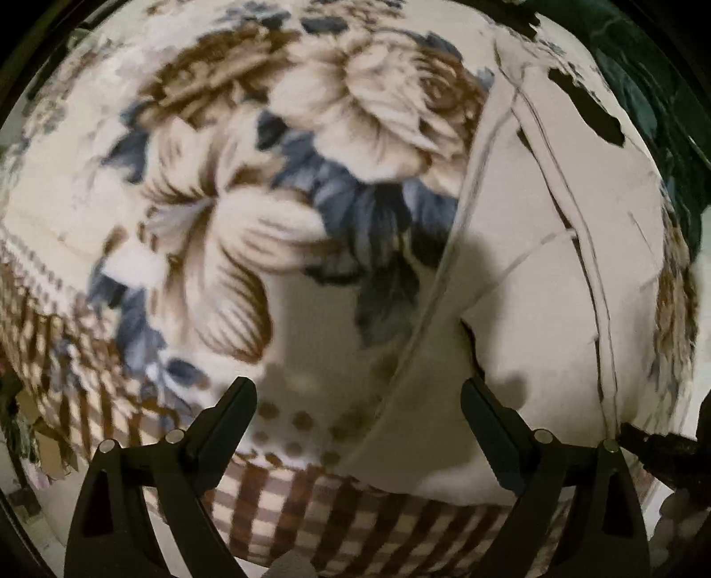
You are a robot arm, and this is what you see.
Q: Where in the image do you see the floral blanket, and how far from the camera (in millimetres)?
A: (231, 214), 149 mm
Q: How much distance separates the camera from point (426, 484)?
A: 147 mm.
